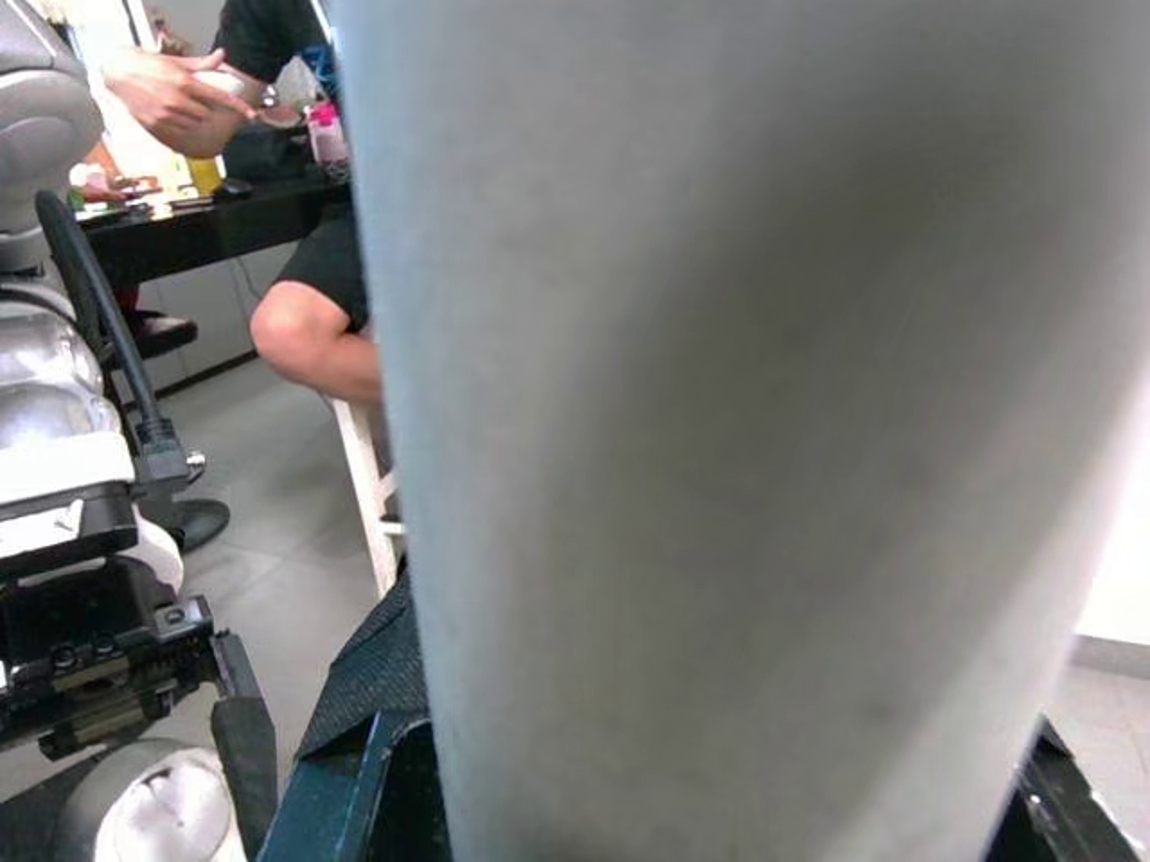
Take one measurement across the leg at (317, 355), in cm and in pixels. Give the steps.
Actual size ≈ 11.0 cm
Edge pixels: (298, 382), (346, 314)
Size in the image = sqrt((346 - 298)^2 + (382 - 314)^2) = 83 px
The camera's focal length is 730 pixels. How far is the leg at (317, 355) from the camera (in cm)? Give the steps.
Depth = focal length * actual size / size in the image = 730 * 11.0 / 83 = 96.7 cm
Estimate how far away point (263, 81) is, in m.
0.949
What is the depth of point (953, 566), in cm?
4.8
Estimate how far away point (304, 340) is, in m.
0.958
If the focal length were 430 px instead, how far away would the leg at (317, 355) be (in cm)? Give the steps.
Depth = focal length * actual size / size in the image = 430 * 11.0 / 83 = 57.0 cm
